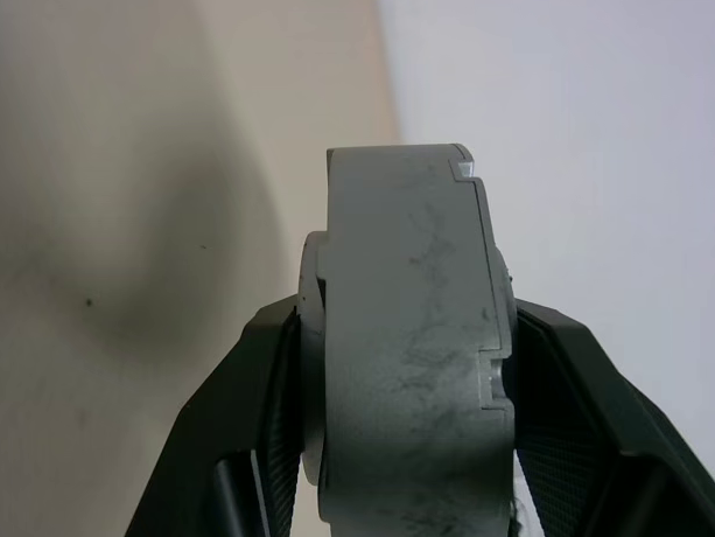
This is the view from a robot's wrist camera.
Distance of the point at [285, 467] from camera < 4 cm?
No
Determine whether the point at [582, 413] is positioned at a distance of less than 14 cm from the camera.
Yes
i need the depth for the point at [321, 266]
Approximately 7.7 cm
